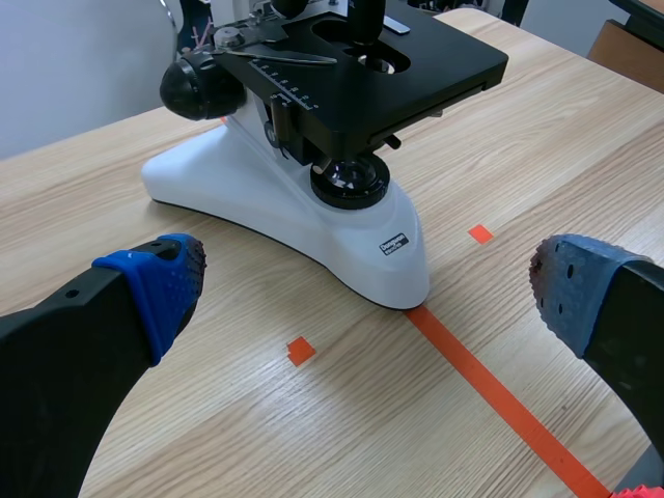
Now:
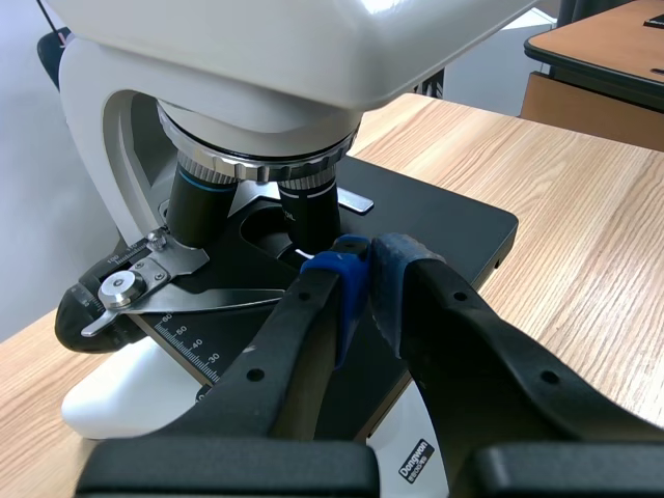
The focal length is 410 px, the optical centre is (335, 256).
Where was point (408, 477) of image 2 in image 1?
[385, 251]
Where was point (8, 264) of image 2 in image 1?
[72, 103]
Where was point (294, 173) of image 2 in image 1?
out of view
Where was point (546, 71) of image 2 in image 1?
[623, 21]
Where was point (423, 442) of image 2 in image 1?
[402, 235]
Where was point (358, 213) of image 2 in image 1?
[397, 33]
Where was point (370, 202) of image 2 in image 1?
[408, 29]
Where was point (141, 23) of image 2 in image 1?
out of view
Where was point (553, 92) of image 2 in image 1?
[622, 45]
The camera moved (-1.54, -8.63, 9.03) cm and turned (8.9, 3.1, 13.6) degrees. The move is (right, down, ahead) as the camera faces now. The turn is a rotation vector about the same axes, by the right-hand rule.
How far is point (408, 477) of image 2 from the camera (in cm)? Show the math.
Same point in image 1: (385, 251)
Lens distortion: small
Without the rotation = (385, 251) rotated by (-8.9, -3.1, -13.6) degrees = (368, 305)
Parallax in y = 305 − 477 = -172 px
Pixels from centre = 305 − 256 = 49 px
Depth = (focal length × move down − pixels from centre × move ahead) / parallax = (410 × (-8.63) − 49 × 9.03) / (-172) = (-3538.3 − 442.47) / (-172) = -3980.77 / (-172) = 23.1 cm
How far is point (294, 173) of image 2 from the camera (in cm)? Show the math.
Same point in image 1: out of view, so can't triangulate
Depth by eye ≈ 13.1 cm
